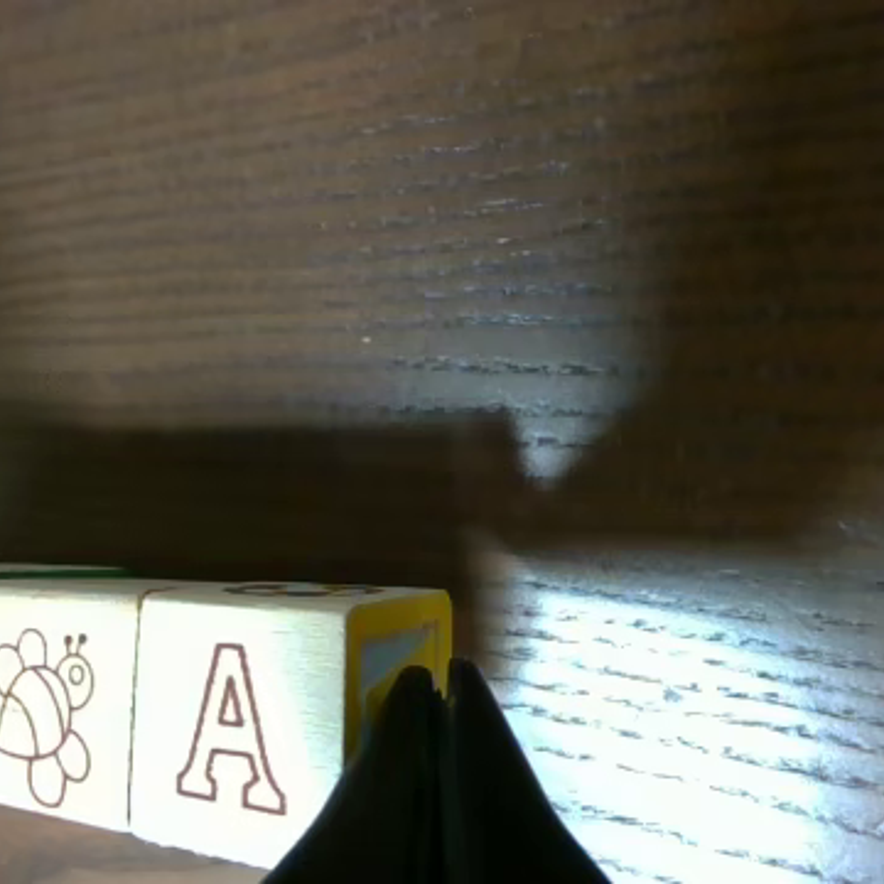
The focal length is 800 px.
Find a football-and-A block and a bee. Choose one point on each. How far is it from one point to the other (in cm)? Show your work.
Football-and-A block: pixel (148, 708), depth ≈ 9.8 cm
Bee: pixel (45, 691), depth ≈ 10.6 cm
Difference in the image plane ≈ 1.6 cm
Depth difference = 10.6 - 9.8 = 0.8 cm
Total distance = sqrt(difference in the image plane^2 + depth difference^2) = sqrt(1.6^2 + 0.8^2) = 1.8 cm
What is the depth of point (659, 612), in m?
0.105
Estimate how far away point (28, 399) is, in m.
0.143
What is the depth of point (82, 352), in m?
0.134
